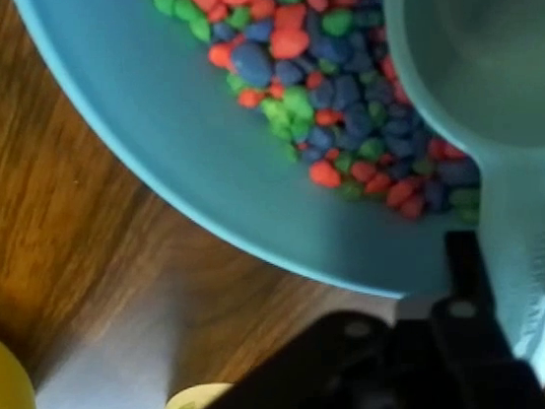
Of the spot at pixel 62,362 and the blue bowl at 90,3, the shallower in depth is the blue bowl at 90,3.
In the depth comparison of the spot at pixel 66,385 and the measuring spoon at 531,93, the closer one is the measuring spoon at 531,93.
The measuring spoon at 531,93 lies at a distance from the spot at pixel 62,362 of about 9.6 inches.
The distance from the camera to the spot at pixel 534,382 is 3.7 inches.
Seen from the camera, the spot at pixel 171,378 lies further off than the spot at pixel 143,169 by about 6.6 inches.
